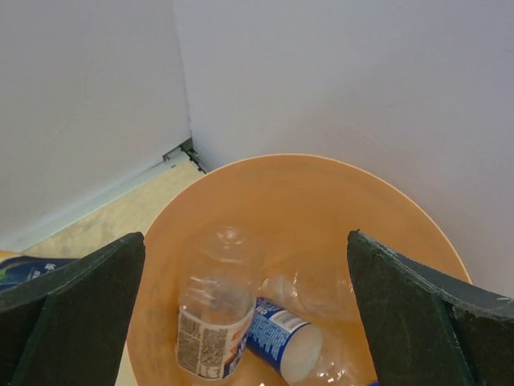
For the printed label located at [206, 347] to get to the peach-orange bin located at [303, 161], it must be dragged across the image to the right.
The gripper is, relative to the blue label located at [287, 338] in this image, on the left.
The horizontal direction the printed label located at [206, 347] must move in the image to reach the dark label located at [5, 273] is left.
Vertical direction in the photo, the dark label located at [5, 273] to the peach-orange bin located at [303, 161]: up.
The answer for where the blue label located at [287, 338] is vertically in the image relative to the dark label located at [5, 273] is down.
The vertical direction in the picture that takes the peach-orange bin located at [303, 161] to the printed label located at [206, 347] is down.
